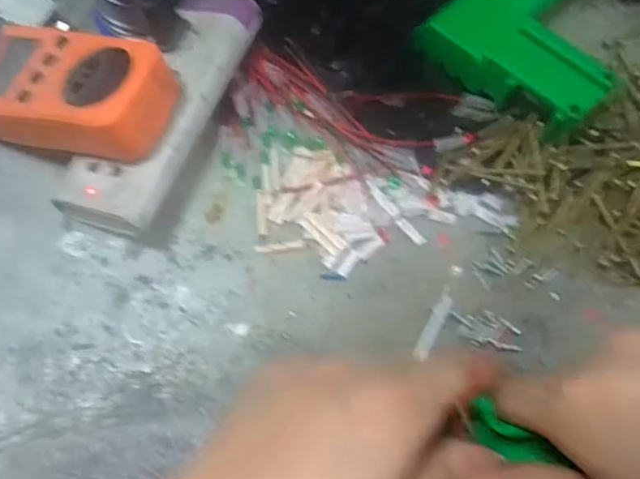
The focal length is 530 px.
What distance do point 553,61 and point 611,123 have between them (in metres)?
0.066

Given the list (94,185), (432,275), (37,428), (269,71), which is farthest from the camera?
(269,71)

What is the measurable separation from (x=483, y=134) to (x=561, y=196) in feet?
0.198

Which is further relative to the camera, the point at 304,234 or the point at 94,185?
the point at 304,234

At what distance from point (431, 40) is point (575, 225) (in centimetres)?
14.6

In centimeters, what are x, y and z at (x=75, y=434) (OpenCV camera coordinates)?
(-13.0, 10.4, 26.4)

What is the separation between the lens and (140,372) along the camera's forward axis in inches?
11.22

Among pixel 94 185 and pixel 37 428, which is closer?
pixel 37 428

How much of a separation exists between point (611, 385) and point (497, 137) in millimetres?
222

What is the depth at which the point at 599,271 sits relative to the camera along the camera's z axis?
33.8 cm

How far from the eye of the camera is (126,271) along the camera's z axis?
308 millimetres

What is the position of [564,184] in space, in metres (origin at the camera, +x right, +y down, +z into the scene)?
(0.147, -0.032, 0.347)

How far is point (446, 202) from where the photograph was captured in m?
0.346

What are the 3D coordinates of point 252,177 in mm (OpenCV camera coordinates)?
(-44, -38, 340)

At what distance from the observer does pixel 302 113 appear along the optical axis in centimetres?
35.4

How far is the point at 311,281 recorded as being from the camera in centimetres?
31.7

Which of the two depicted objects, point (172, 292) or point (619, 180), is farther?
point (619, 180)

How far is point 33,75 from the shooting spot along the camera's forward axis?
293 millimetres

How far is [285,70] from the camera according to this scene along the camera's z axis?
0.360 meters

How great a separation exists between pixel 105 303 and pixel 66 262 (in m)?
0.037

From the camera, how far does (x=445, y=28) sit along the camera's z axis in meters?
0.357

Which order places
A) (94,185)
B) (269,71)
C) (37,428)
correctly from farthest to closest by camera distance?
(269,71) → (94,185) → (37,428)

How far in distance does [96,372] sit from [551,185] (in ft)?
0.953
